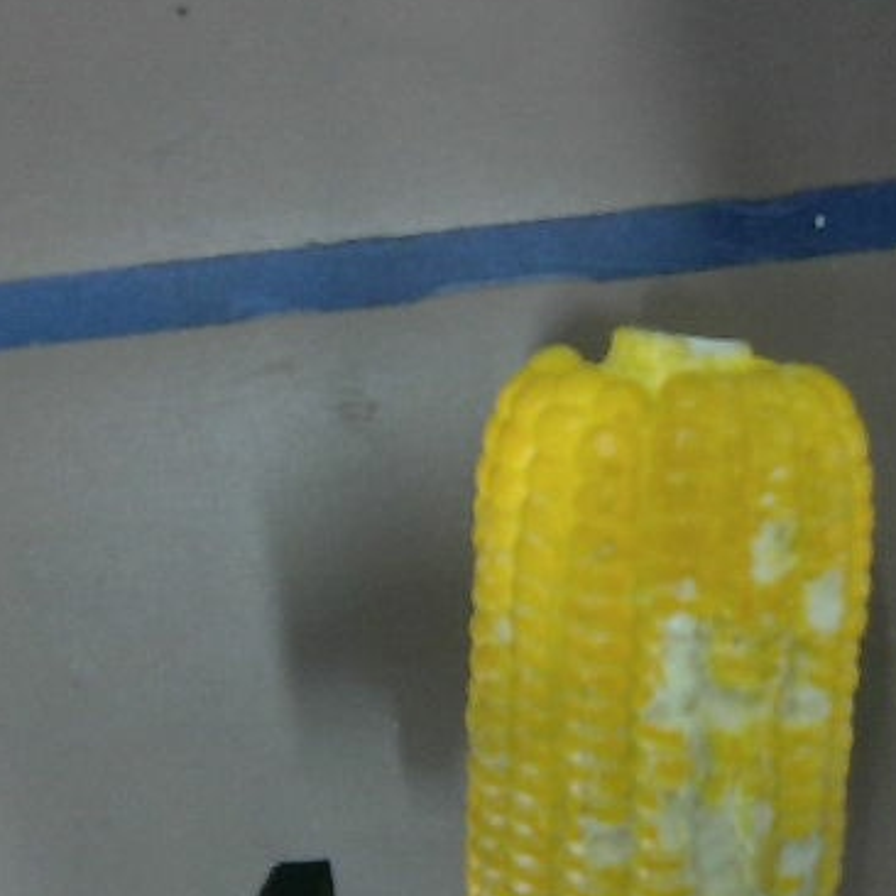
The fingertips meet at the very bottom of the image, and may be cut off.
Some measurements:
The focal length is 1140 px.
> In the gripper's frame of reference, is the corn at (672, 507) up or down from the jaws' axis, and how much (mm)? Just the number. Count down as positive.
-57
